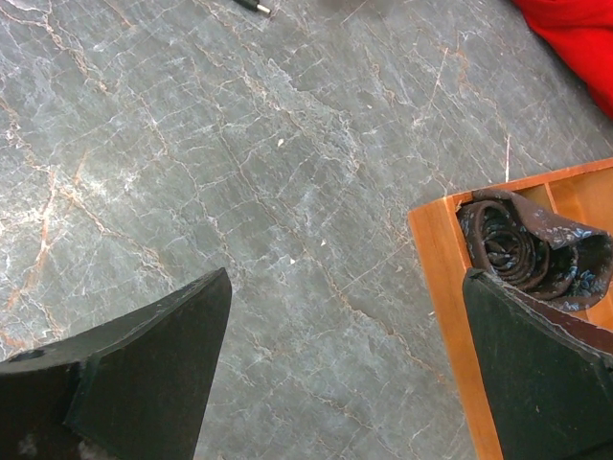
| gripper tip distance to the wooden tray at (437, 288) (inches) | 6.0 |
